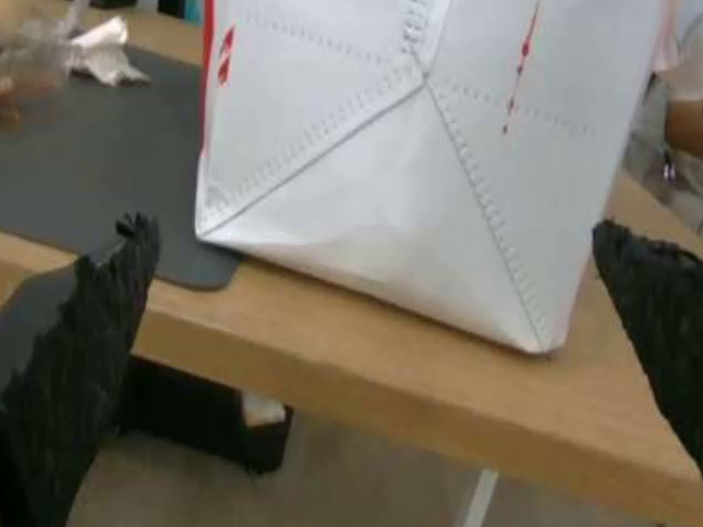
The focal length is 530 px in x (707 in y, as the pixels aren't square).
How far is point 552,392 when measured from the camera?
0.920ft

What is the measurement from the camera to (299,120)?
0.269 m

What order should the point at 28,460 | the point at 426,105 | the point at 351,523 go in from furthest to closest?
the point at 351,523 → the point at 426,105 → the point at 28,460

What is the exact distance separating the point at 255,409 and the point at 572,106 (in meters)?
1.125

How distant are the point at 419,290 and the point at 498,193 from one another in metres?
0.056

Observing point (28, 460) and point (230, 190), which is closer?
point (28, 460)

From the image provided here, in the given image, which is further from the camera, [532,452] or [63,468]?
[532,452]

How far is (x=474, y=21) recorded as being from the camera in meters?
0.247

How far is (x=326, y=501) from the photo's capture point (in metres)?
1.288

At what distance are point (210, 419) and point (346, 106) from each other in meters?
1.138

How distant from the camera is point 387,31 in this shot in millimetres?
252

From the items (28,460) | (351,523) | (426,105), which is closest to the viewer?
(28,460)

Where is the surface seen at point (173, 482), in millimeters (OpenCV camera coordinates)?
(-407, 376, 1213)

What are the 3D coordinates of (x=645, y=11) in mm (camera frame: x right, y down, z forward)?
(138, -89, 248)

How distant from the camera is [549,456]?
0.850ft

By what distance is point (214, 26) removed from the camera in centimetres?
27.9

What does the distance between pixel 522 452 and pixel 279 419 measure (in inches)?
43.02

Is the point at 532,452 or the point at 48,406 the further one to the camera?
the point at 532,452

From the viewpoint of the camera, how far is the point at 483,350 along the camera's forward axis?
0.295m

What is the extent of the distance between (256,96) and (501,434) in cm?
17.5

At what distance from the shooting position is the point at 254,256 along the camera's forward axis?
29.4cm

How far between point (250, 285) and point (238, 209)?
3.2 centimetres

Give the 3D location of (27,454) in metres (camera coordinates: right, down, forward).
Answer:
(-0.046, 0.020, 0.074)
